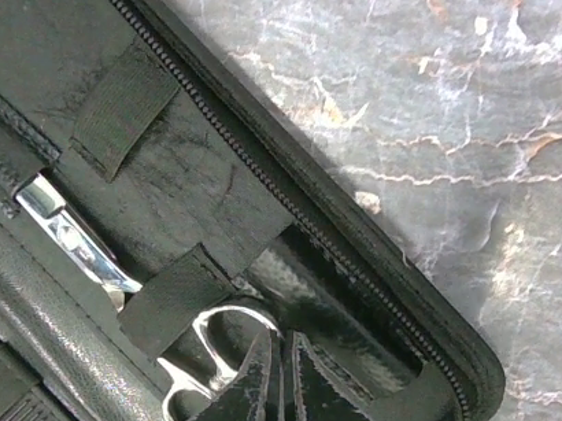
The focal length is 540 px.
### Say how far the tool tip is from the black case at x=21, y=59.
0.115 m.

